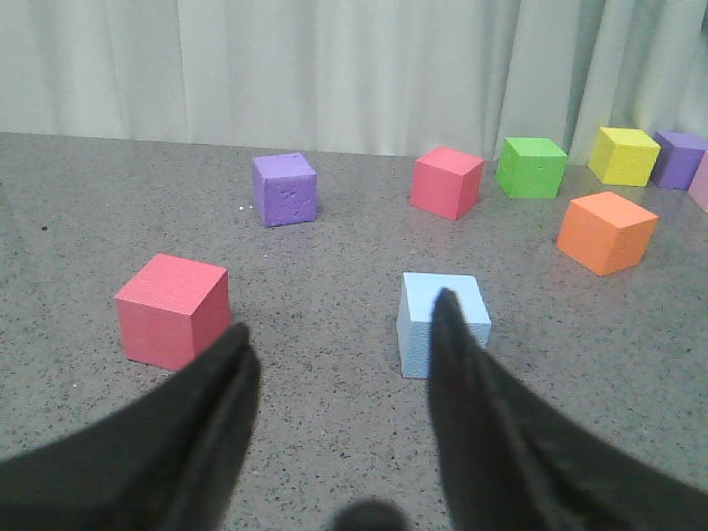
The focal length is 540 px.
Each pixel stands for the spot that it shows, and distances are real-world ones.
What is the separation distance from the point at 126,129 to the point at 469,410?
2.592 ft

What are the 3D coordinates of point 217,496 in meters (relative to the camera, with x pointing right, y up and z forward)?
(-0.023, -0.044, 0.093)

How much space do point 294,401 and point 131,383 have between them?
0.122 meters

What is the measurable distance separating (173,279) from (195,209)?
227mm

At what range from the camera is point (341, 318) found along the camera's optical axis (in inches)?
18.92

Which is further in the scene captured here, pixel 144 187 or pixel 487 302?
pixel 144 187

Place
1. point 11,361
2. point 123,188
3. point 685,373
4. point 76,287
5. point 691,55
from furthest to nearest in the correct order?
point 691,55 → point 123,188 → point 76,287 → point 685,373 → point 11,361

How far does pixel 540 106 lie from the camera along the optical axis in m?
0.751

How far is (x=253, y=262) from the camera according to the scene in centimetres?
54.4

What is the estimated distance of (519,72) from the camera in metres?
0.721

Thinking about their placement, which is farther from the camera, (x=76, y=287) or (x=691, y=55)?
(x=691, y=55)

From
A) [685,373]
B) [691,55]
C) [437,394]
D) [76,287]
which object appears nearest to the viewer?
[437,394]

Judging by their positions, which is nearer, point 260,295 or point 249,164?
point 260,295

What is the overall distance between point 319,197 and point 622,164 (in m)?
0.412

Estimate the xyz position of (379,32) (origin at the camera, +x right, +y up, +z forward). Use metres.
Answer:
(0.033, 0.271, 0.710)

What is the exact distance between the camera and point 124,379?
40.7 centimetres

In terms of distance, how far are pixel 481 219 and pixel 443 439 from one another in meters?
0.558

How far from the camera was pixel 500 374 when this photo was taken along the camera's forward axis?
9.5 cm

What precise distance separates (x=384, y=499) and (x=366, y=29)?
571 mm

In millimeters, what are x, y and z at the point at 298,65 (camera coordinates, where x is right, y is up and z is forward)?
(-76, 236, 733)

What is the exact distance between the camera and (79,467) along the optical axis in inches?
2.58

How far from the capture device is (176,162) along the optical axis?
730mm

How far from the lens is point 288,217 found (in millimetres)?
605
